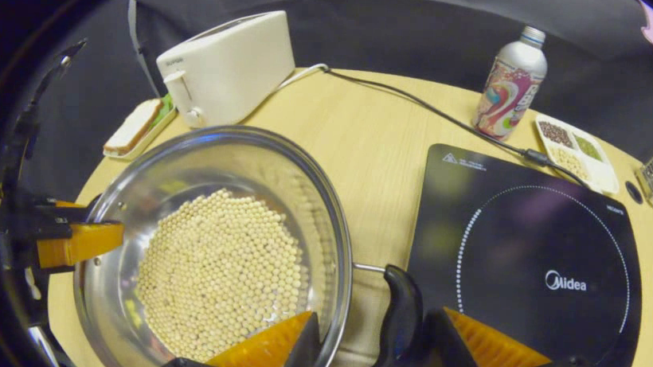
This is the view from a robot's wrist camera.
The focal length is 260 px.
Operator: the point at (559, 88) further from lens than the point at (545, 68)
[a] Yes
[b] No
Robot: a
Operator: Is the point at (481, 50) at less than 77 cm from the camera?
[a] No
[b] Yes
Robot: b
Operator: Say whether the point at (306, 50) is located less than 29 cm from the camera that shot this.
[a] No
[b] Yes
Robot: a
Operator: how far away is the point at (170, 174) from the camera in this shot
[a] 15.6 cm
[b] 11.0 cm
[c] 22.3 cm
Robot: c
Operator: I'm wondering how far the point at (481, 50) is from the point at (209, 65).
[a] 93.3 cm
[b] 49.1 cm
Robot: b
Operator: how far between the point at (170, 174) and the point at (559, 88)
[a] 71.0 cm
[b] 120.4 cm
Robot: a
